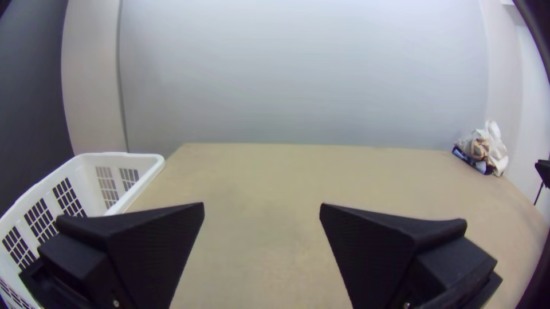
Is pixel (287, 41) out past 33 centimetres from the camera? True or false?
True.

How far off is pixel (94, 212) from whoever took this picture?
It's 48.7 centimetres away.

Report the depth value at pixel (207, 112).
Somewhere near 66.7 centimetres.

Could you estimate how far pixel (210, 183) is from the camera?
33.0 centimetres.

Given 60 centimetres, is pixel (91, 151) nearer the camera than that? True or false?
False.

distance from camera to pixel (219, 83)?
It's 62.4 centimetres away.

